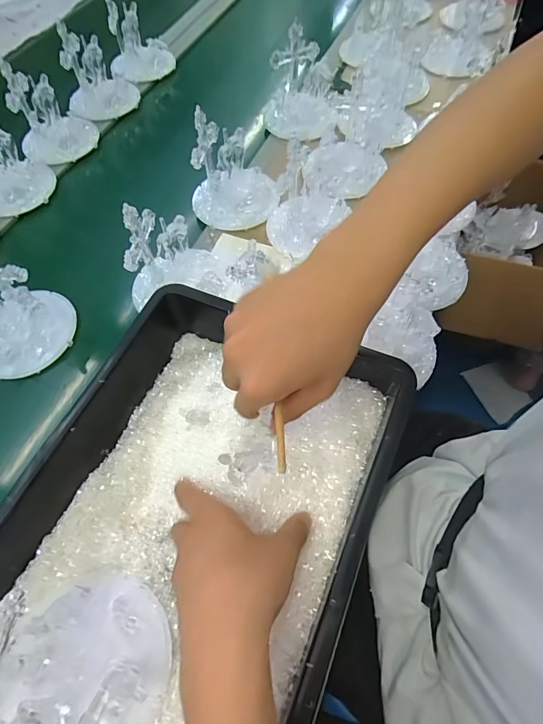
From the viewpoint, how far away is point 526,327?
958 mm

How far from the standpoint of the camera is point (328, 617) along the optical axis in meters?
0.263

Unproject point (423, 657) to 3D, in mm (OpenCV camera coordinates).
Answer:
(142, 275, 361)

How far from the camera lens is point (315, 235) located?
54.6 centimetres

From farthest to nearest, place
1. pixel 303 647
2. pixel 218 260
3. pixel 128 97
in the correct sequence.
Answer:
1. pixel 128 97
2. pixel 218 260
3. pixel 303 647

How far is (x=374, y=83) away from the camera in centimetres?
73.1

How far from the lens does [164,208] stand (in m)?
0.938

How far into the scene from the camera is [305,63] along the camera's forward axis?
2.141 feet

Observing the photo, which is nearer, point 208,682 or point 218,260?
point 208,682

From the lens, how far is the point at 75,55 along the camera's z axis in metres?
0.703

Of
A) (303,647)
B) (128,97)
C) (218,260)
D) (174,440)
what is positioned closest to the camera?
(303,647)

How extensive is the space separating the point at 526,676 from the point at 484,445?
277mm

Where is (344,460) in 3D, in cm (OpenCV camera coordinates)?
(6.8, 9.2, 36.2)

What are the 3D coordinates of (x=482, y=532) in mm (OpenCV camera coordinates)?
(178, 144, 328)

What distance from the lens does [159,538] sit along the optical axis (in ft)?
1.189

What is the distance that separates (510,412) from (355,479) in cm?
111.5

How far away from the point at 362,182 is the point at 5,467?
0.889 meters

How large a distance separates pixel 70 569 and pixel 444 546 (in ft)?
1.157

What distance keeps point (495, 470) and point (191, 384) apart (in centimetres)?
30.4

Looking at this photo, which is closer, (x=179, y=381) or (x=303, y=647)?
(x=303, y=647)

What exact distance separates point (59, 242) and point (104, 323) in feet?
0.615

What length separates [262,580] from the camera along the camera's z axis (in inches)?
9.56

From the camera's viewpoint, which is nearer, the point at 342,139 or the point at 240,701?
the point at 240,701
